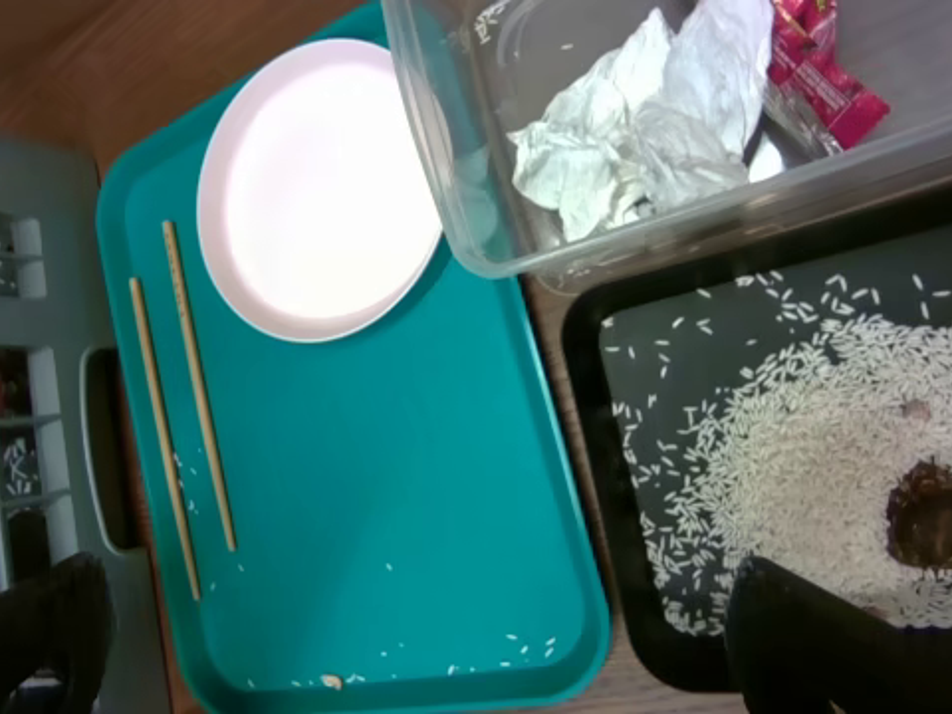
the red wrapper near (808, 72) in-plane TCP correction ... Right by 0.16 m, up by 0.07 m
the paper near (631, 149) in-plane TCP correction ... Right by 0.10 m, up by 0.03 m
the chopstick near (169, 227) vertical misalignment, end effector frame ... Down by 0.04 m
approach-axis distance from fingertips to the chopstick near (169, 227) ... 0.39 m
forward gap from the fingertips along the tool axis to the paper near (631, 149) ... 0.24 m
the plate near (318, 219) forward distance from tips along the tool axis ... 0.34 m
